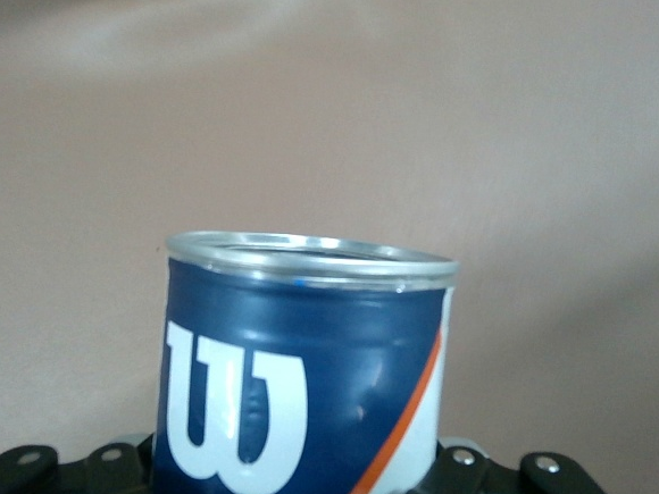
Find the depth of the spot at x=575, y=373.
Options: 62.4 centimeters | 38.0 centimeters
38.0 centimeters
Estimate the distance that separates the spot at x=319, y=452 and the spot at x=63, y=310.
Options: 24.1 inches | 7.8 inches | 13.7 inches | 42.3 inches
13.7 inches
